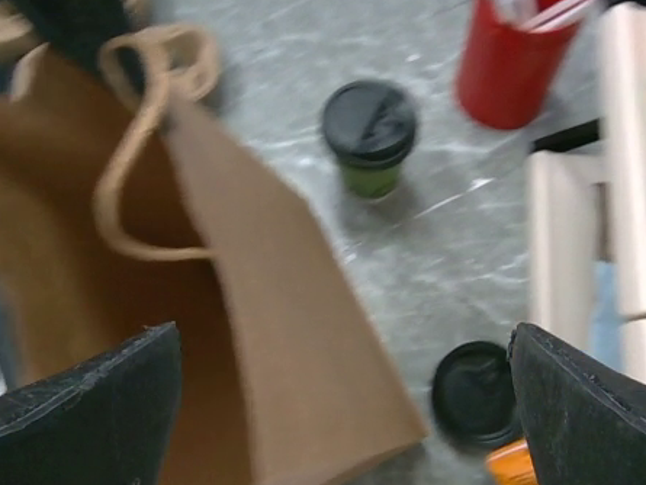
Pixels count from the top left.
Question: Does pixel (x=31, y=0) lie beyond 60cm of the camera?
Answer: no

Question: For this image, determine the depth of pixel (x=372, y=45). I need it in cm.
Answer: 68.5cm

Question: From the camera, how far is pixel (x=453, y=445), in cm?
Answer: 51.2cm

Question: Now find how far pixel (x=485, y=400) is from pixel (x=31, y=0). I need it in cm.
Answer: 44.7cm

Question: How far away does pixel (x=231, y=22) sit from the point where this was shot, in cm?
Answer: 71.0cm

